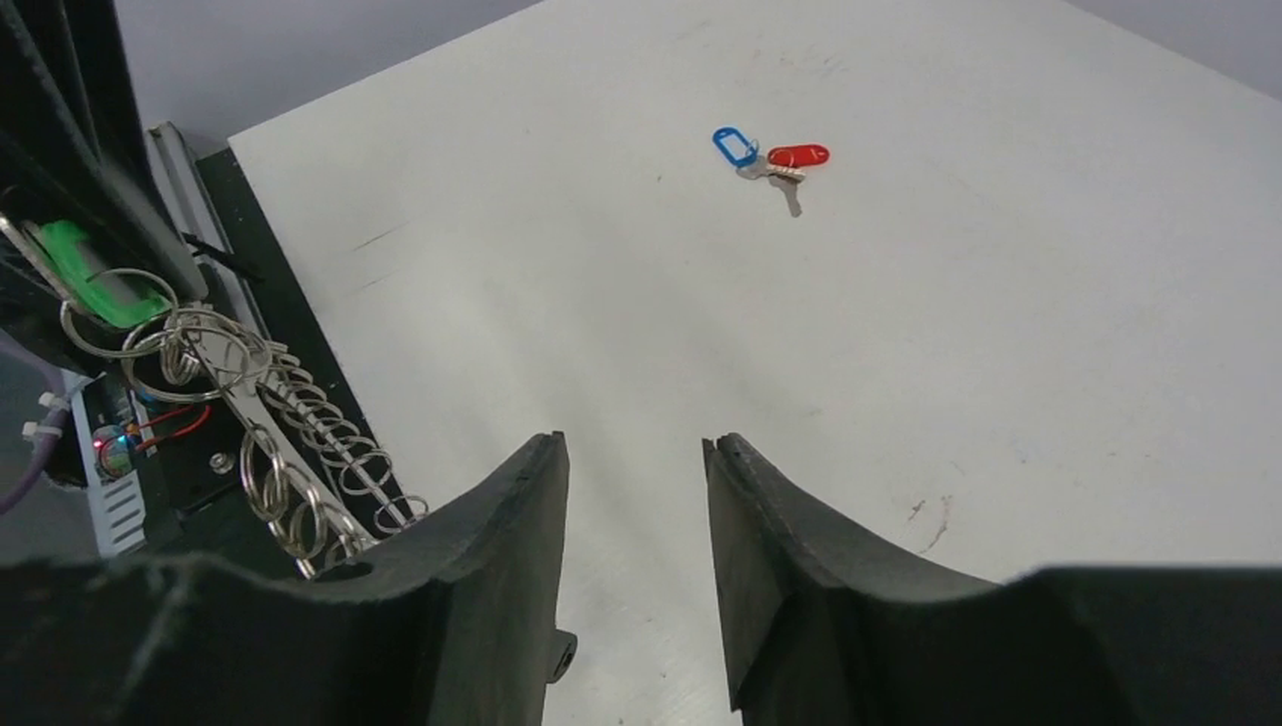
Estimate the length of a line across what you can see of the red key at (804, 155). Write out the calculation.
Physical size ≈ 4.8 cm
Opposite edges: (768, 159), (828, 153)
Size in pixels = √((828 - 768)² + (159 - 153)²) = 60 px
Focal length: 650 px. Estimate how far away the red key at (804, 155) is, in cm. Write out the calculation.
Depth = focal length × physical size / size in pixels = 650 × 4.8 / 60 = 52.0 cm
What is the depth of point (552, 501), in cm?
12.3
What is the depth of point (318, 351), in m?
0.450
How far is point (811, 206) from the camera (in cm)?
48.1
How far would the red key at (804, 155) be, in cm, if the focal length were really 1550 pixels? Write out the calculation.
Depth = focal length × physical size / size in pixels = 1550 × 4.8 / 60 = 124.0 cm
